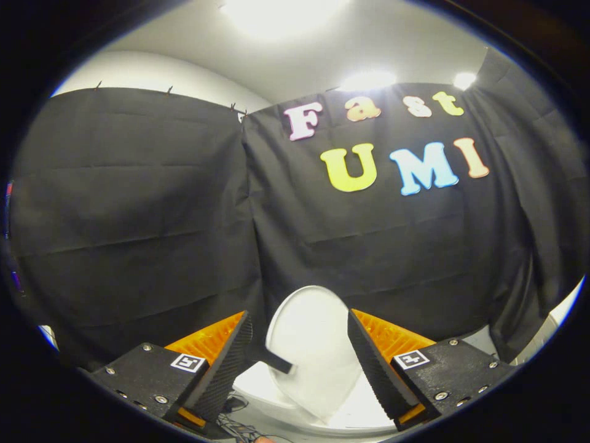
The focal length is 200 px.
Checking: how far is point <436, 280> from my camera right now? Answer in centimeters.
88.0 centimeters
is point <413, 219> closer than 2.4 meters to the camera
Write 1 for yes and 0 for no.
1
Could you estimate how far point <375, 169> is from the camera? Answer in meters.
1.096 meters
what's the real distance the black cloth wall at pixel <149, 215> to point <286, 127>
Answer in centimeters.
113.9 centimeters
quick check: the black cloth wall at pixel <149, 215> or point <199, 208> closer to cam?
the black cloth wall at pixel <149, 215>
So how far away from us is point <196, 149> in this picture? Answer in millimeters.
1015 millimeters
